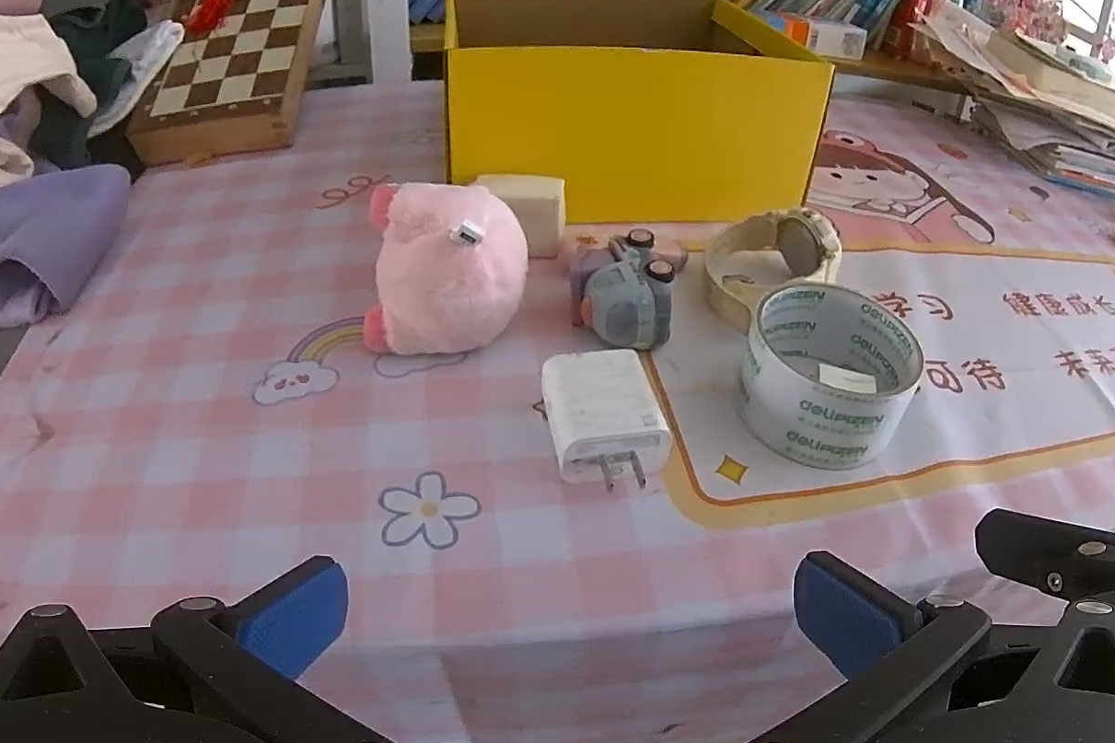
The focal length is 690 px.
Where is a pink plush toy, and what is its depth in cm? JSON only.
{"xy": [447, 266], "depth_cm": 28.4}
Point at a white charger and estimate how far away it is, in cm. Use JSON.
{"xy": [604, 418], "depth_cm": 26.9}
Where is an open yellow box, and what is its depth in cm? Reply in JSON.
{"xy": [636, 128], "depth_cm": 38.2}
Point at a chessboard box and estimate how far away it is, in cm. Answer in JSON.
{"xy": [240, 54], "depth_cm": 49.1}
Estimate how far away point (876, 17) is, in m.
0.721
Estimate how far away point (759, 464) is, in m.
0.289
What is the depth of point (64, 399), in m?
0.290
